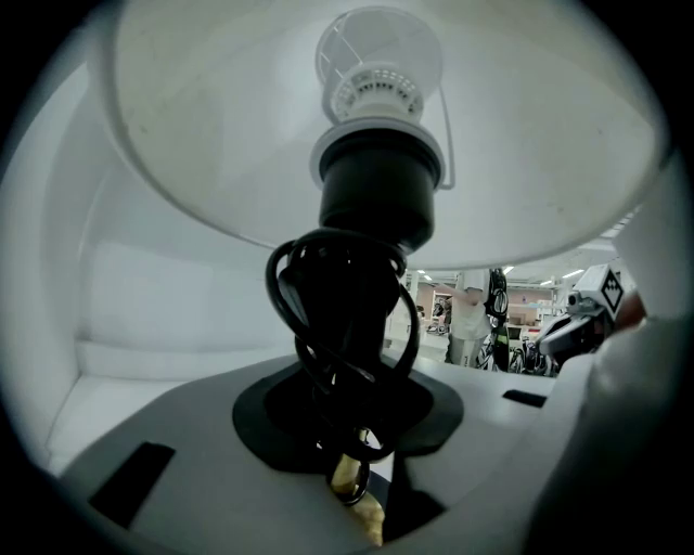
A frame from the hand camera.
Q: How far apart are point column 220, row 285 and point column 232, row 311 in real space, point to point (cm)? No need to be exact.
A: Around 7 centimeters, point to point.
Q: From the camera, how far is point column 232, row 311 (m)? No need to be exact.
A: Around 0.36 meters.
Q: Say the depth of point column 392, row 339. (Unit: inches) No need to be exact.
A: Its depth is about 44 inches.
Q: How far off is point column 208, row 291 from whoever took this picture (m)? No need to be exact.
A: Around 0.32 meters.
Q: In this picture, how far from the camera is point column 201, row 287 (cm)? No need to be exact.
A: It's roughly 30 centimeters from the lens.
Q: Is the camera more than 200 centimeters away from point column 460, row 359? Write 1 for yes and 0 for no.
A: 0
